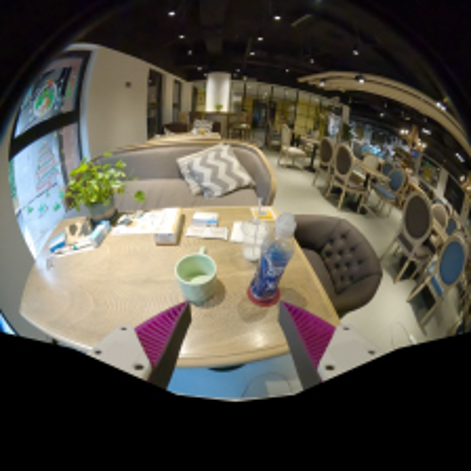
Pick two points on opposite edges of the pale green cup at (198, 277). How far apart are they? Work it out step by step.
True size: about 12.0 cm
Endpoints: (187, 257), (210, 298)
Size in pixels = sqrt((210 - 187)^2 + (298 - 257)^2) = 47 px
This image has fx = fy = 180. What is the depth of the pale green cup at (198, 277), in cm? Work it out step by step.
Distance from the camera = focal length * true size / size in pixels = 180 * 12.0 / 47 = 46.0 cm
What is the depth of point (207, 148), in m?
1.499
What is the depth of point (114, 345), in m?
0.067
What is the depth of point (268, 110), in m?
5.253
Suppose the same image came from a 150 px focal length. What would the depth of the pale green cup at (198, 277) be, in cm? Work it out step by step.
Distance from the camera = focal length * true size / size in pixels = 150 * 12.0 / 47 = 38.3 cm
